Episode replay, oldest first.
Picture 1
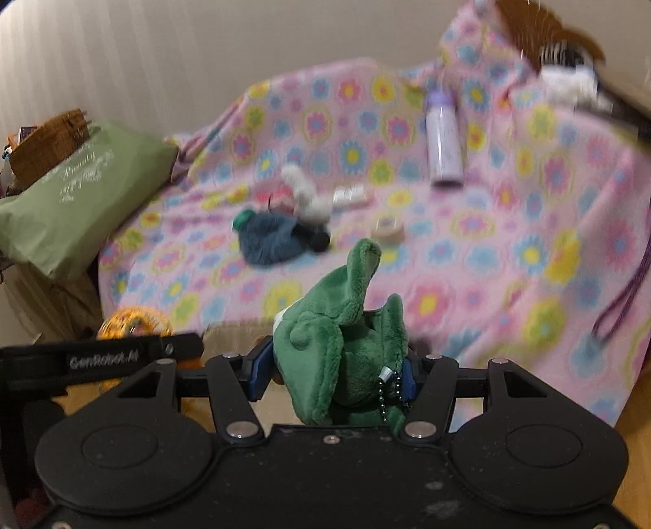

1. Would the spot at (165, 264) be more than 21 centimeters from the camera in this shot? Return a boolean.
True
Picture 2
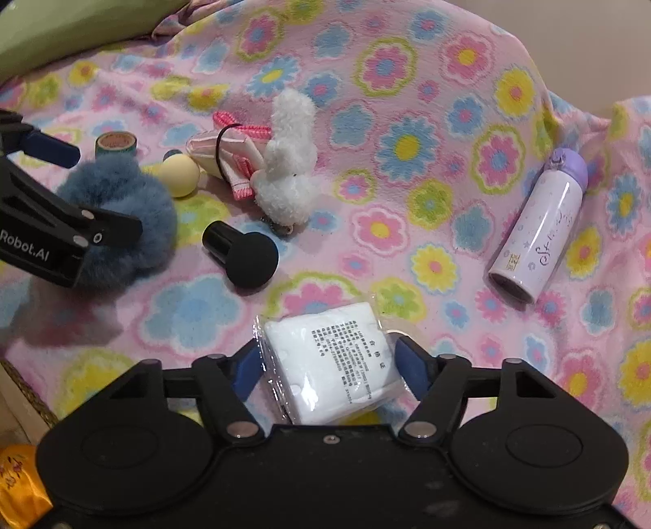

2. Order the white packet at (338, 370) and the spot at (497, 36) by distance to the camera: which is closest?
white packet at (338, 370)
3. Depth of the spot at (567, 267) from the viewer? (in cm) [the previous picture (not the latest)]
22.2
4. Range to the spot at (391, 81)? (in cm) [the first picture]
51.4
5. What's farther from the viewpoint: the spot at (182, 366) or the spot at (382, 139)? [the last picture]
spot at (382, 139)
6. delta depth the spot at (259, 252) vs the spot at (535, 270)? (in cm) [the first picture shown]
13.0
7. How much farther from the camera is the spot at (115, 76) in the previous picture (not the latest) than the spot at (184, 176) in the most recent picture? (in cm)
35.1
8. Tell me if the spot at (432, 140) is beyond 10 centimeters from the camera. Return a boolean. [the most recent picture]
True
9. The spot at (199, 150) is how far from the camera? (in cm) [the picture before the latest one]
67.3
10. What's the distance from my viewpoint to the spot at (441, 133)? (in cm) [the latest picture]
29.5
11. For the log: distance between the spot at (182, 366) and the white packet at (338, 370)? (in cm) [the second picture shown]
8.6
